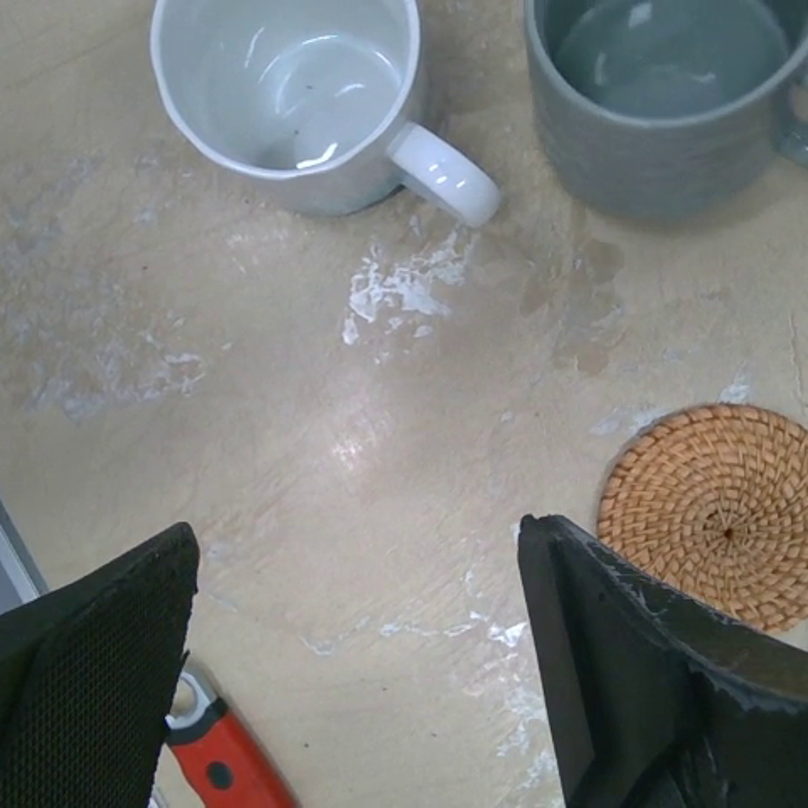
To be level with the white mug @ (290,76), the gripper must still advance 234 millimeters.
Counting only the direction the gripper points, the grey mug @ (652,167) is ahead of the jaw tips by 142 millimeters.
The gap from the gripper tips to the red handle @ (206,765) is around 247 millimeters.
